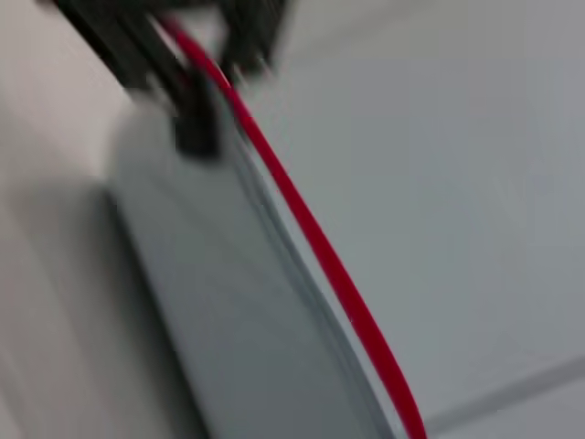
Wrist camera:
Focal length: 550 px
Of pixel (388, 214) and pixel (472, 43), which sits deeper in the scene? Use a full sentence.
Depth comparison of pixel (388, 214) and pixel (472, 43): the farther is pixel (472, 43).
What's the distance to pixel (441, 191) from the camera position? In millimetres, please. Use a full sentence.
The range from the camera to pixel (441, 191) is 406 mm.
Estimate the distance that separates pixel (376, 135) and pixel (362, 108). In millimetres, please. Use a full sentence.
Pixel (376, 135) and pixel (362, 108) are 30 mm apart.
Is pixel (340, 96) more distant from the camera than 300 mm? Write 1 for yes and 0 for no.
1
If I drew a straight line from pixel (388, 214) to pixel (496, 254), how long would it be? In millimetres, please. Use a full sentence.
The vector from pixel (388, 214) to pixel (496, 254) has a length of 78 mm.
